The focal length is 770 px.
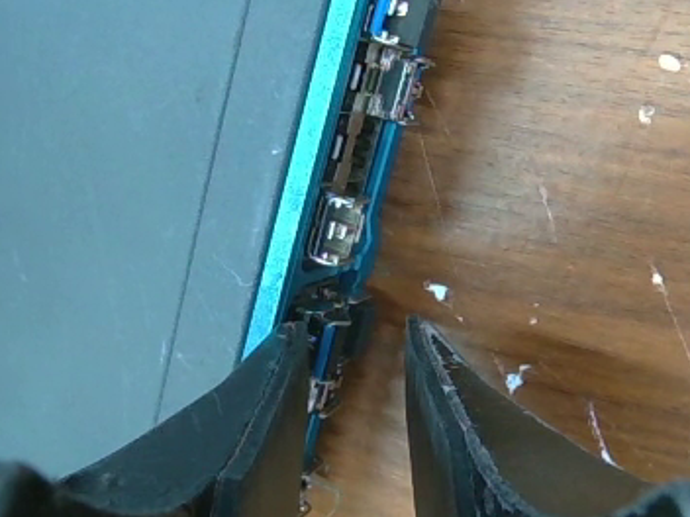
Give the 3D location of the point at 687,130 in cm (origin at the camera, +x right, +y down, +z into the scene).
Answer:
(6.6, -2.5, 14.6)

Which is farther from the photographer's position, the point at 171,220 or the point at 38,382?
the point at 38,382

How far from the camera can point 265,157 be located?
13.9cm

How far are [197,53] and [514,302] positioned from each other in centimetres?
8.3

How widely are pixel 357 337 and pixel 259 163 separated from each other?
4.6cm

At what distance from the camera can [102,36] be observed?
0.501ft

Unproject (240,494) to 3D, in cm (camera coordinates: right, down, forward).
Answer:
(-1.0, 2.2, 7.4)

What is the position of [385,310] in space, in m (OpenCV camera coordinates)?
(0.009, 0.012, 0.180)

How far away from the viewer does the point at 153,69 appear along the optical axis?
14.8 centimetres

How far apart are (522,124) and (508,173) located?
1.1 centimetres

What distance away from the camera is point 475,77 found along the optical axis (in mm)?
163

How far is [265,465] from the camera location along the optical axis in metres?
0.091

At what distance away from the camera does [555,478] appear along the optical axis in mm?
75

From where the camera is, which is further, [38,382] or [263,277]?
[38,382]

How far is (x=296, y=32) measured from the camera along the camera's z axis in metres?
0.133

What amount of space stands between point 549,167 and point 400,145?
0.111 ft

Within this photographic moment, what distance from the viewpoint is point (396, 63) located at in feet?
0.486

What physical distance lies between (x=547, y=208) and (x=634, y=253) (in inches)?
0.76

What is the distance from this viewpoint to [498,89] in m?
0.161

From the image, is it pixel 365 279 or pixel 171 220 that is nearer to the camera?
pixel 171 220
